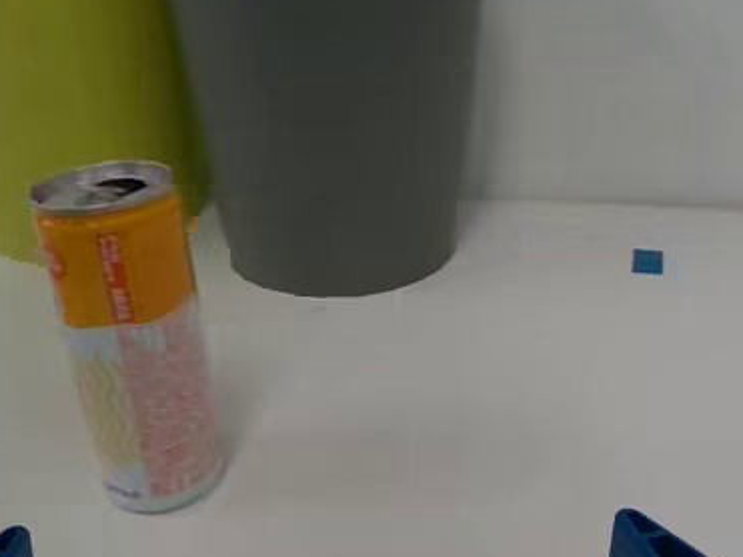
Prompt: Work out how long the can near (139, 343) is. (in cm)
Response: About 13.8 cm.

Prompt: Edge to edge, how wide is the can near (139, 343)? (in cm)
Response: About 4.9 cm.

Prompt: What depth does the camera see the gray bin near (337, 75) at? (in cm)
Response: About 41.0 cm.

Prompt: Estimate the camera's range to the can near (139, 343). (in cm)
Response: About 27.9 cm.

